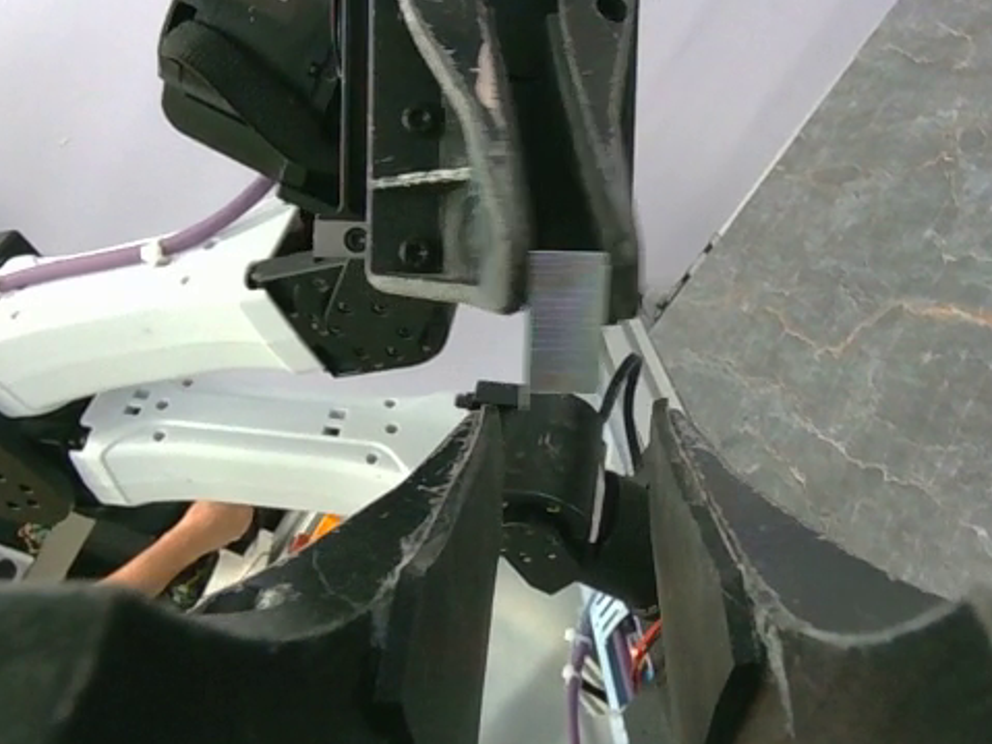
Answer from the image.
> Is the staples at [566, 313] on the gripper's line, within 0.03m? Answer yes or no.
yes
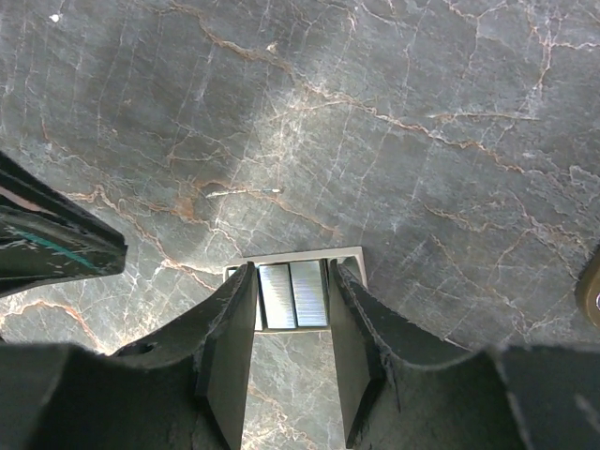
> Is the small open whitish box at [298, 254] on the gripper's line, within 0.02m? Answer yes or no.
yes
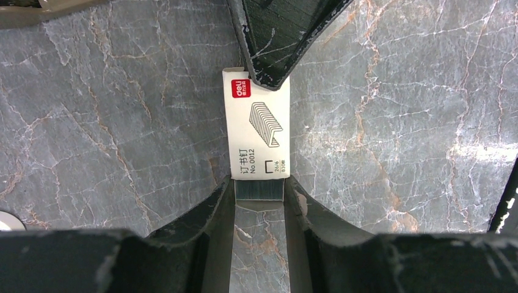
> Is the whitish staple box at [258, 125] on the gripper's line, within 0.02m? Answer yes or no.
no
